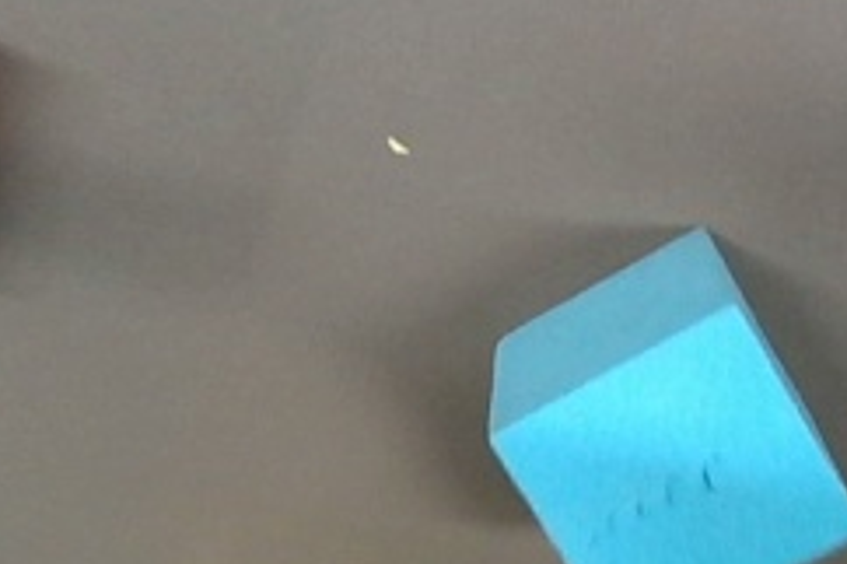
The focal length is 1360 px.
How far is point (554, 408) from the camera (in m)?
0.282
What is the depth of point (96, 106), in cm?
33.0
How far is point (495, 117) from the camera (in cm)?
32.9
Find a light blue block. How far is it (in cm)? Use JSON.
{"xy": [659, 443], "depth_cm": 28.4}
